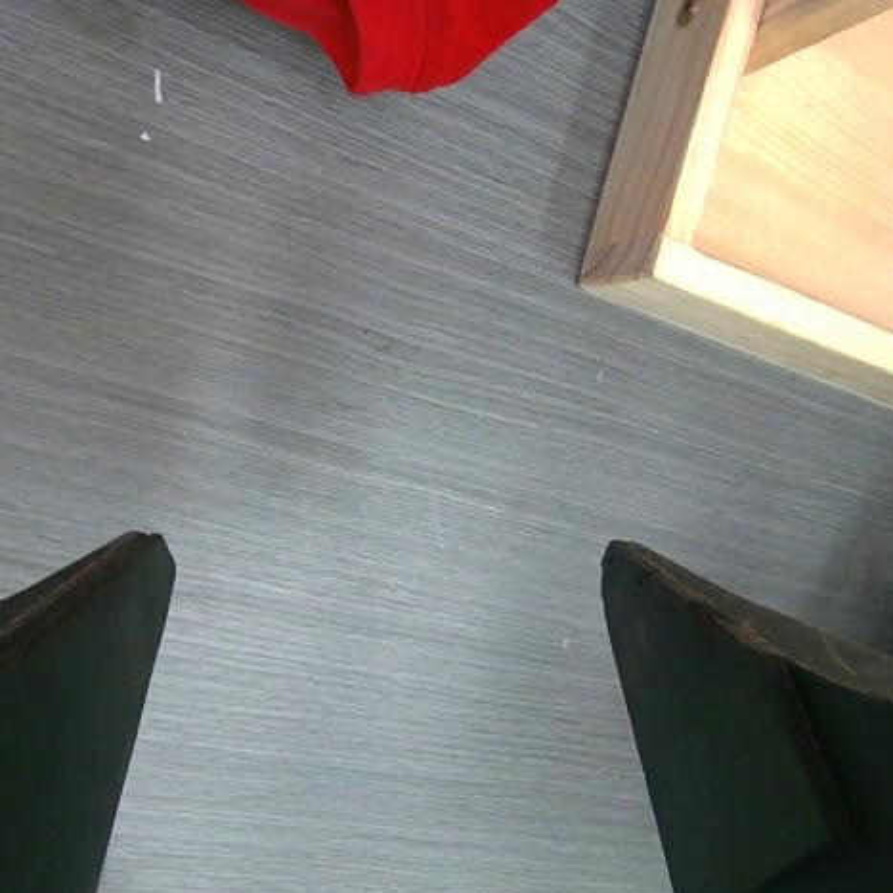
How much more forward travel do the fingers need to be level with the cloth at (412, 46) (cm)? 14.9 centimetres.
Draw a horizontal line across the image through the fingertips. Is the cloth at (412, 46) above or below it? Above.
